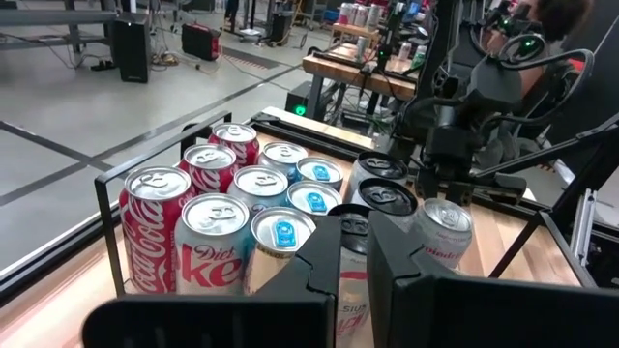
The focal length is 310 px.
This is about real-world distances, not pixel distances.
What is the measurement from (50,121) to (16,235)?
127.1 centimetres

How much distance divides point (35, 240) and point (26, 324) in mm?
1460

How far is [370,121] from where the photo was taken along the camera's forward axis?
2.801 metres

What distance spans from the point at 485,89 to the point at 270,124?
557 mm

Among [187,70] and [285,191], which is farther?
[187,70]

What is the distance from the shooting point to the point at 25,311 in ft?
1.070

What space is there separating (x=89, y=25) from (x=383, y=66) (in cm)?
360.3

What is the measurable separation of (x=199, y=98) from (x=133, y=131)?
0.984 m

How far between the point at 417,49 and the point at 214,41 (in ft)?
10.264

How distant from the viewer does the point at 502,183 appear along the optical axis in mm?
384

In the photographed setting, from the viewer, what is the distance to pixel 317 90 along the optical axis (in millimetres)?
1872

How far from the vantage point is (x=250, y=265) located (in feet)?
0.809

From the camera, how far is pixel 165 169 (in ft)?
0.983

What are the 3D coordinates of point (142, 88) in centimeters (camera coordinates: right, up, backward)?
(-171.8, 89.8, -316.7)

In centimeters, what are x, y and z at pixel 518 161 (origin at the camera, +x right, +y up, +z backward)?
(43.5, 3.1, -65.0)

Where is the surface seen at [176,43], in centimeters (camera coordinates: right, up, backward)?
(-206.2, 204.3, -475.5)

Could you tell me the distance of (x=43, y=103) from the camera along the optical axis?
98.65 inches

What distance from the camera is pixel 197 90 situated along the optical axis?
3395mm

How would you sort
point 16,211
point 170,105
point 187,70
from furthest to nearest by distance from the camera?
point 187,70
point 170,105
point 16,211

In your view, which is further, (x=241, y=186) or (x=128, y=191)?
(x=241, y=186)

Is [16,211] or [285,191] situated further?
[16,211]

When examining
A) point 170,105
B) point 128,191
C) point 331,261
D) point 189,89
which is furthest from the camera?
point 189,89

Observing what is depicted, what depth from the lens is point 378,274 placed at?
83 mm
